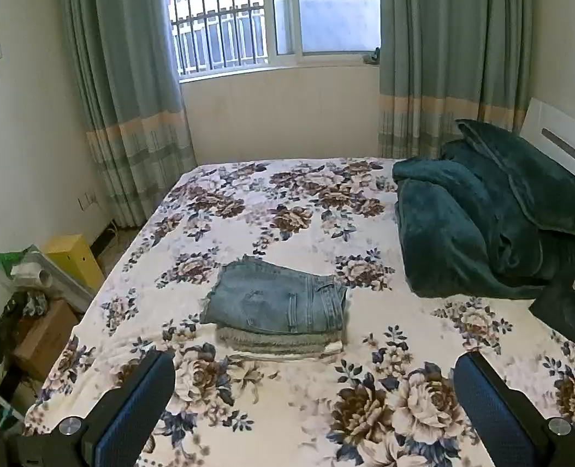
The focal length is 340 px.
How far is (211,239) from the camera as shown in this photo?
52.52 inches

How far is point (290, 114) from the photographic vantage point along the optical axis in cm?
198.3

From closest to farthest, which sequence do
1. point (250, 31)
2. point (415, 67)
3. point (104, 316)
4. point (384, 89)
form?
point (104, 316)
point (415, 67)
point (384, 89)
point (250, 31)

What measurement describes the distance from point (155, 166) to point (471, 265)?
199.6 centimetres

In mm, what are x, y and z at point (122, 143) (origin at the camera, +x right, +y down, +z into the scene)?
(-1147, -630, 2074)

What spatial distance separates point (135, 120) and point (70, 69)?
68.8 centimetres

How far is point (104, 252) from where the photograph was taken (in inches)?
89.45

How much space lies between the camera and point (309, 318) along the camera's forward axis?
791 millimetres

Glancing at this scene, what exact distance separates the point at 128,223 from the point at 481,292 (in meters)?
2.40

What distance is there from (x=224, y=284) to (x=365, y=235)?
617 millimetres

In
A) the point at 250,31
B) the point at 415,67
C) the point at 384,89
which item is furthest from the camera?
the point at 250,31

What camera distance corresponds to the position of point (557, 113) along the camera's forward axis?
1.23m

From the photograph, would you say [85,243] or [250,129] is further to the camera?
[250,129]

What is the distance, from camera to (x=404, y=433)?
629 mm

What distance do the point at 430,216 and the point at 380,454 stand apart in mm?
734

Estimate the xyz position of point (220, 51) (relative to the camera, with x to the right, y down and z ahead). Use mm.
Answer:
(-471, -1238, 2013)

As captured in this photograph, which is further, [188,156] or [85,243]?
[188,156]

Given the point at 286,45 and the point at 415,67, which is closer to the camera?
the point at 415,67

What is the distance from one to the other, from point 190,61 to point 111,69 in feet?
1.85

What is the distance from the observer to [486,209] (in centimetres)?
98.2

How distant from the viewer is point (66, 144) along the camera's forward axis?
1.90m

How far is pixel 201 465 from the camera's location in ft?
1.96

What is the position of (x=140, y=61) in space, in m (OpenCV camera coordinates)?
(-0.932, -1.084, 1.768)
